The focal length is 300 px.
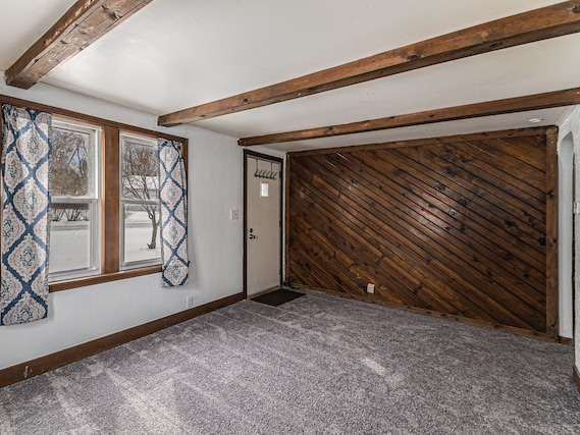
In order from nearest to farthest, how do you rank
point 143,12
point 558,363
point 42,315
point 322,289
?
1. point 143,12
2. point 42,315
3. point 558,363
4. point 322,289

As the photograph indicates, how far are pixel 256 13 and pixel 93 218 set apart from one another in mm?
2476

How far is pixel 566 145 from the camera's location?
3.38 meters

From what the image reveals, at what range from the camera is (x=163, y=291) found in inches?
136

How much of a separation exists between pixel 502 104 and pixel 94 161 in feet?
12.7

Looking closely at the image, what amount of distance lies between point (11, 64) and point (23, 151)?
630mm

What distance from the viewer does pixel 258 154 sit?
4896 millimetres

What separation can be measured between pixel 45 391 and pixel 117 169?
78.0 inches

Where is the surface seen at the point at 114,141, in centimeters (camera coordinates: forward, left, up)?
(298, 177, 77)

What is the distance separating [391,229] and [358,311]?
128cm

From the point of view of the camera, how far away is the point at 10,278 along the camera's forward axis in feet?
7.42

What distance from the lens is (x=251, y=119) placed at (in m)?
3.47

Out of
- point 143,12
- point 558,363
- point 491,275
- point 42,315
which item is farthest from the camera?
point 491,275

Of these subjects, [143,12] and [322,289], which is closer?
[143,12]

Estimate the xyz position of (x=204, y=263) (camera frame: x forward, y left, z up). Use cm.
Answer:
(396, 114, -61)

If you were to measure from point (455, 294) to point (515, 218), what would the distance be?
1.19 meters

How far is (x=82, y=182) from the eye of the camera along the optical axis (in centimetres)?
284

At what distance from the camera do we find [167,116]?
328 cm

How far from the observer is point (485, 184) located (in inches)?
153

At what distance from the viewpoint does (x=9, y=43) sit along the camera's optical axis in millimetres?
1838

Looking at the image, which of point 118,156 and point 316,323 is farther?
point 316,323

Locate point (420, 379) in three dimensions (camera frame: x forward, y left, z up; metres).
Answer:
(2.56, -1.07, -1.34)
